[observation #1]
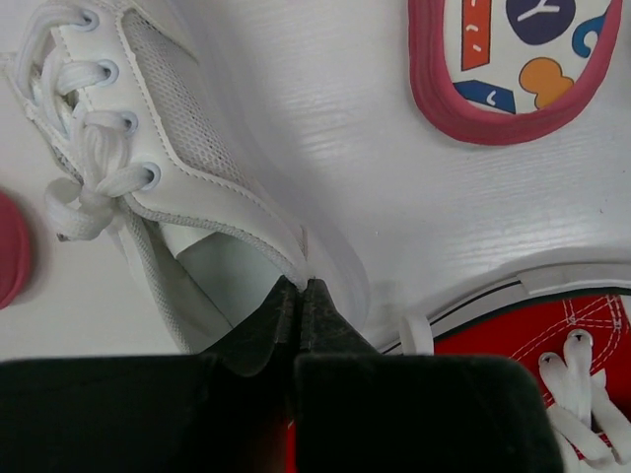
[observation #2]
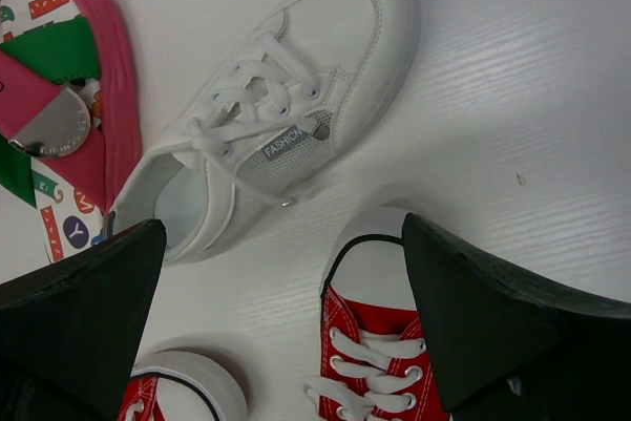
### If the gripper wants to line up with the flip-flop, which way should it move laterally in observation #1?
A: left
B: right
B

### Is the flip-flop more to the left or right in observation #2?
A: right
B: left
B

